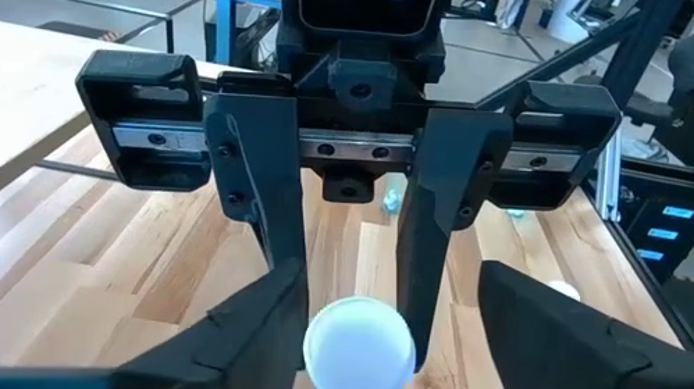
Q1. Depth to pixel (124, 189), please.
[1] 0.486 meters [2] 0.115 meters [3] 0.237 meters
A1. 1

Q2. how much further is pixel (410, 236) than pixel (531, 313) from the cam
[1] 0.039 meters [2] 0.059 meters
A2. 2

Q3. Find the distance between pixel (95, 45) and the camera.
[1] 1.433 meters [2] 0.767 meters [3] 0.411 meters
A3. 3

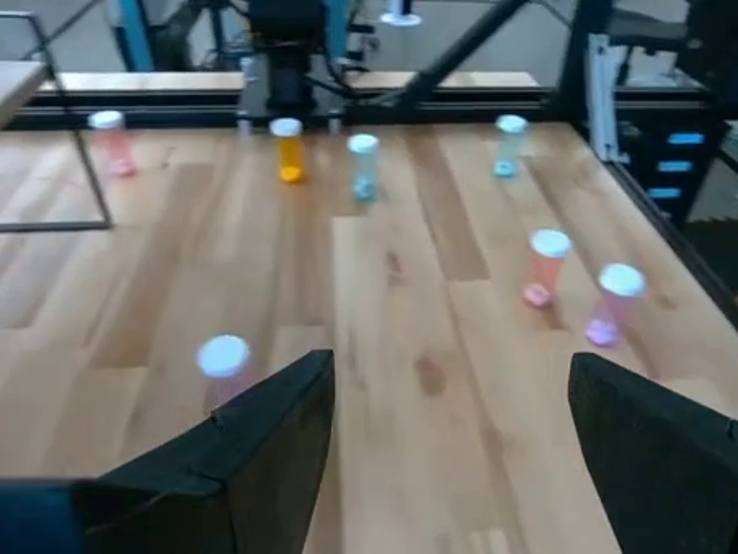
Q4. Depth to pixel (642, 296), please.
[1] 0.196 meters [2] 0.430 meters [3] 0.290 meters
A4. 2

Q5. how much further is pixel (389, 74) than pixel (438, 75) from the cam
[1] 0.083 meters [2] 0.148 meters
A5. 2

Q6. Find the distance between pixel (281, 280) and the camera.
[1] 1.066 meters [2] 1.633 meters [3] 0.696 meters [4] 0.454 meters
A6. 4

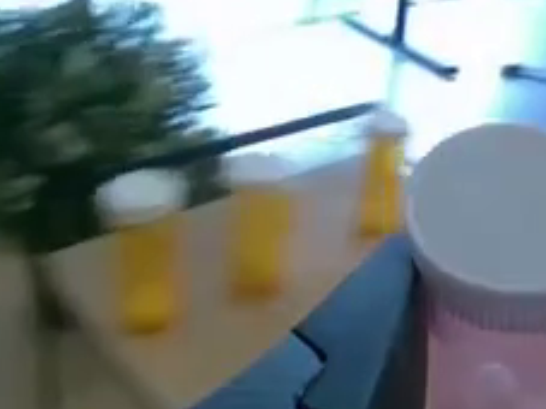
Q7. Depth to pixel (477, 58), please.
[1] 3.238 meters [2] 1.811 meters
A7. 1

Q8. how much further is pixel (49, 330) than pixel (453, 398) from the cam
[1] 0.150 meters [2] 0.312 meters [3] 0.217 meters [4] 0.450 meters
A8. 4

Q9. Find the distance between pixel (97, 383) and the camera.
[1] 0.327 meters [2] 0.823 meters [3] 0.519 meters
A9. 3

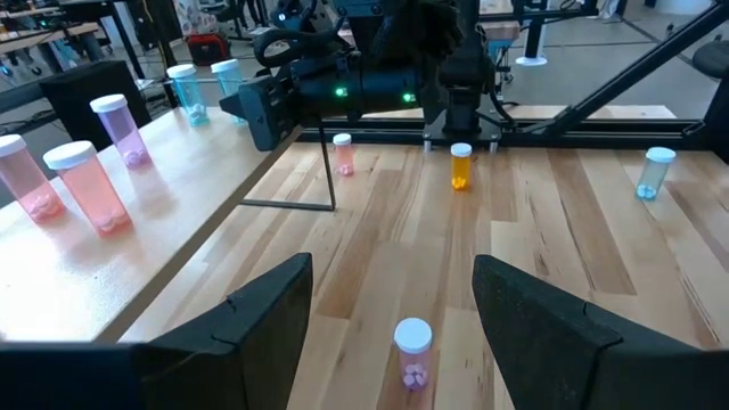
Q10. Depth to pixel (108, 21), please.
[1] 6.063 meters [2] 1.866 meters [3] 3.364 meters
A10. 3

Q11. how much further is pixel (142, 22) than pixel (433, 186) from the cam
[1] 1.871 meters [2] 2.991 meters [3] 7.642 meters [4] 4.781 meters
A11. 2

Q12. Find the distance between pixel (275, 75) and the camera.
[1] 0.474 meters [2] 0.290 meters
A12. 2

